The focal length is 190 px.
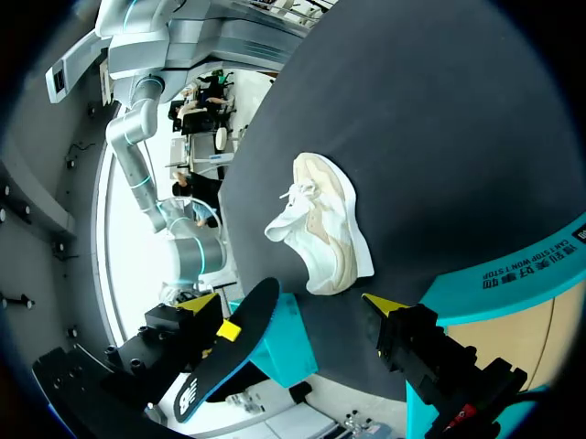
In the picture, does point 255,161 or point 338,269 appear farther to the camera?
point 255,161

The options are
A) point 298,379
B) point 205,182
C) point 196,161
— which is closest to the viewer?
point 298,379

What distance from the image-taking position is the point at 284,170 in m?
0.536

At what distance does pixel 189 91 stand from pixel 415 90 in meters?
4.397

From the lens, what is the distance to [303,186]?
332 millimetres

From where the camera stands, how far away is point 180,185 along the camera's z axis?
6.399 ft

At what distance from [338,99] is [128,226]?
3.586m

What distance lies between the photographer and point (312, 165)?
1.173 ft

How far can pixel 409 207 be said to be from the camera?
261 millimetres

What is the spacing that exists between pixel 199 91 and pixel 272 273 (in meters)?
4.227

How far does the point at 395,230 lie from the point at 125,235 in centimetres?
364.5

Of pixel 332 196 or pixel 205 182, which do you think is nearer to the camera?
pixel 332 196

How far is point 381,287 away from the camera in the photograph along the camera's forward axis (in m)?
0.319

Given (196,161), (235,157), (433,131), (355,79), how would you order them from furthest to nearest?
(196,161), (235,157), (355,79), (433,131)

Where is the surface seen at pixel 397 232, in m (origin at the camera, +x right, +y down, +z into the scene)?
(0.175, 0.014, 0.285)

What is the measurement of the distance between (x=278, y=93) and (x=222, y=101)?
136.92 inches

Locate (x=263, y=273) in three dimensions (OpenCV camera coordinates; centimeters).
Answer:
(-11.3, 19.7, 75.8)

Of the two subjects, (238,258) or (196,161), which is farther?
(196,161)

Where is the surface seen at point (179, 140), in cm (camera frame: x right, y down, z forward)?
(-244.2, -182.6, 341.4)

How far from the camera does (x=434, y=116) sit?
193 mm

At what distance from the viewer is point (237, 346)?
7.57 inches

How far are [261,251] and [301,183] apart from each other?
17.94 inches

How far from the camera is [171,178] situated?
3093 millimetres
